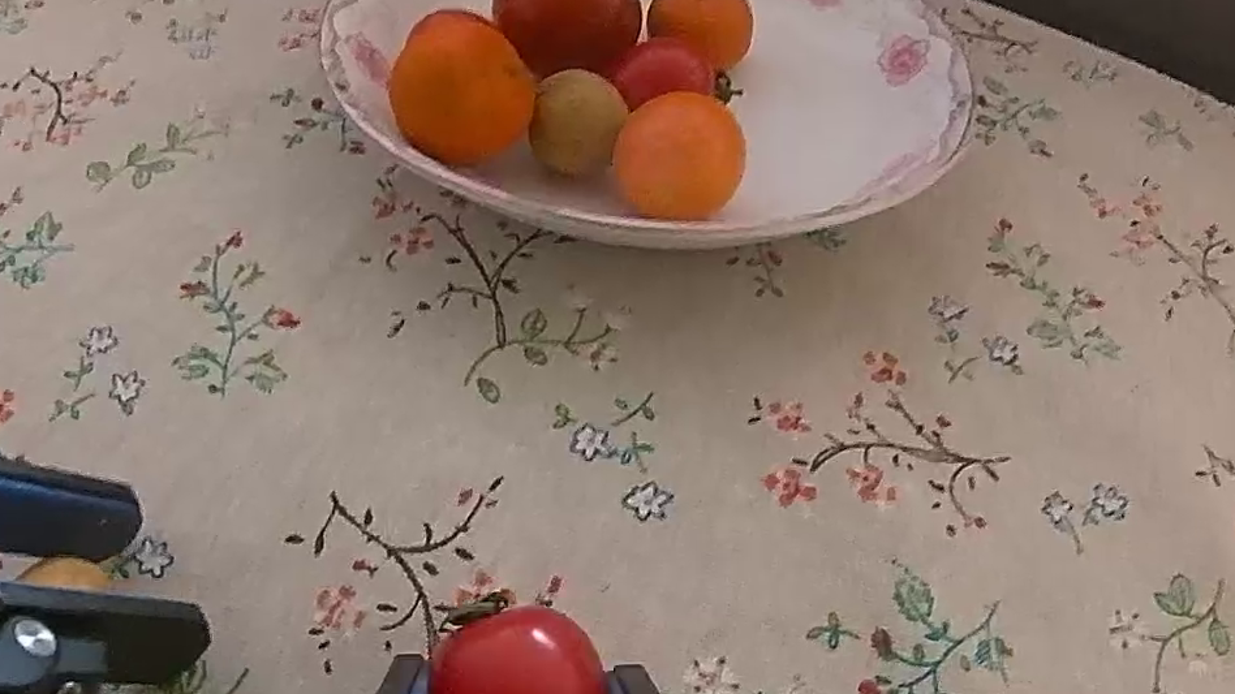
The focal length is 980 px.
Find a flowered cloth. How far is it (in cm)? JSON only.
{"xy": [993, 464], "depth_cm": 20.6}
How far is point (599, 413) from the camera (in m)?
0.22
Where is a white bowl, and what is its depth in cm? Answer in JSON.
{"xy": [855, 87], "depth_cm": 26.8}
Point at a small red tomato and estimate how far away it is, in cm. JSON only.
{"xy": [659, 64], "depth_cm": 24.3}
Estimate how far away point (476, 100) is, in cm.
22.0
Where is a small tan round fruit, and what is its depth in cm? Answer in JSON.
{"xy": [580, 111], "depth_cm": 23.1}
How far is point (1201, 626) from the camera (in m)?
0.18
